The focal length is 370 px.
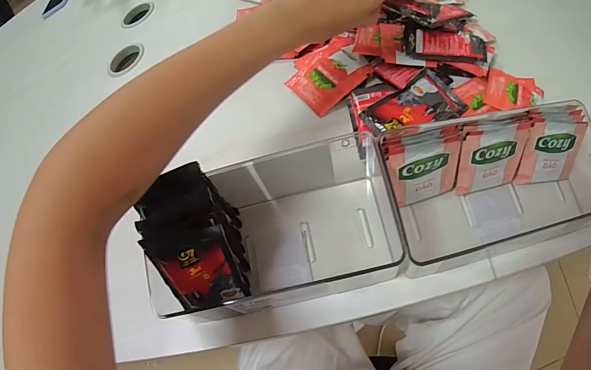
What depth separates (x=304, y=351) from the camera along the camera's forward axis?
0.489 m

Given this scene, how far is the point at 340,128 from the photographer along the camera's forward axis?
0.390 m

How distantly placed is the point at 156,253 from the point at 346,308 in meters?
0.171

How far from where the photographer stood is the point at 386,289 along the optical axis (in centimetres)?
31.4

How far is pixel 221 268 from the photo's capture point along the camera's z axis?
0.289m

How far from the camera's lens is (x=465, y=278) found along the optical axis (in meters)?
0.305

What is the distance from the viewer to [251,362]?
1.694 ft

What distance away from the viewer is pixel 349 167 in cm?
35.8

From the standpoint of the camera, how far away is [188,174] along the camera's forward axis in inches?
11.22

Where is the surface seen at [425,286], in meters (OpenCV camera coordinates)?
(0.114, 0.090, 0.309)

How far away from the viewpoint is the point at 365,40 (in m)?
0.411

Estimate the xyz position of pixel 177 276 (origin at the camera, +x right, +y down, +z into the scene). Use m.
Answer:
(-0.098, 0.071, 0.285)

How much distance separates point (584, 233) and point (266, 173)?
0.329 metres

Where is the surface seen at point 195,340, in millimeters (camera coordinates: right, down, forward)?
(-104, 149, 337)
